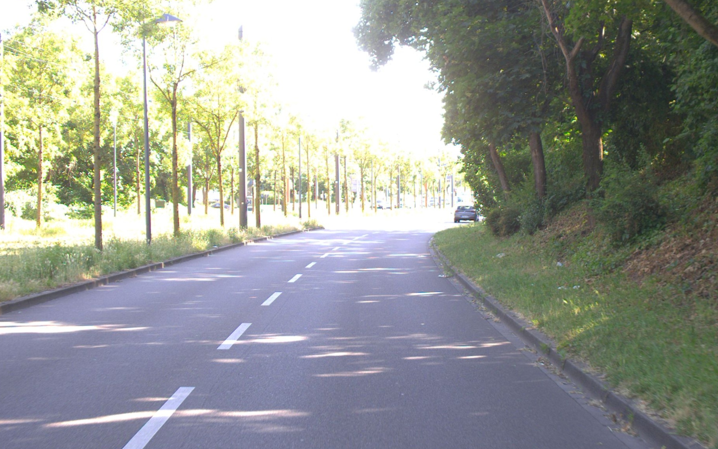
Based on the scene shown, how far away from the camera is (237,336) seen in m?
15.6

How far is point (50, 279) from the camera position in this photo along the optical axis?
2157 centimetres

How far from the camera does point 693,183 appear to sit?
75.6 feet

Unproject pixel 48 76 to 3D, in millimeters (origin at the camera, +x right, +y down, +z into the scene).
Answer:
(-13693, -6495, 59403)

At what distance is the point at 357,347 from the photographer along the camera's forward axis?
572 inches

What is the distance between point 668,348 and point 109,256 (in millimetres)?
16142

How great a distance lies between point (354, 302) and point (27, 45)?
40.8 meters

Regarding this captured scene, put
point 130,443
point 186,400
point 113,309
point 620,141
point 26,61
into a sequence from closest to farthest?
1. point 130,443
2. point 186,400
3. point 113,309
4. point 620,141
5. point 26,61

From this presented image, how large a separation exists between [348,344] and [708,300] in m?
3.90

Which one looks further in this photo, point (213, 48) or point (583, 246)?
point (213, 48)

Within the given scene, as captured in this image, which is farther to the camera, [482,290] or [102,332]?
[482,290]

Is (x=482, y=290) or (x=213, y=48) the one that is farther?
(x=213, y=48)

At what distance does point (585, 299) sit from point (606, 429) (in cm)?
692

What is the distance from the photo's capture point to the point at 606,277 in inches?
754

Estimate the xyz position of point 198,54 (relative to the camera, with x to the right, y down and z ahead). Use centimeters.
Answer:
(-494, -518, 4141)

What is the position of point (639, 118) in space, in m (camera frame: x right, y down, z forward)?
(6.03, -2.27, 29.00)

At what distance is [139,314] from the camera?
726 inches

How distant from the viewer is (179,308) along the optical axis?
19.3 meters

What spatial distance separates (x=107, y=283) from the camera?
77.8ft

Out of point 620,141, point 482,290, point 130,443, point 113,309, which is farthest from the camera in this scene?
point 620,141

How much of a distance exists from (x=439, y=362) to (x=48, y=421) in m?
4.79

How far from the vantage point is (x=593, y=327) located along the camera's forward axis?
546 inches

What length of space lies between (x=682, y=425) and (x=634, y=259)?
35.7ft
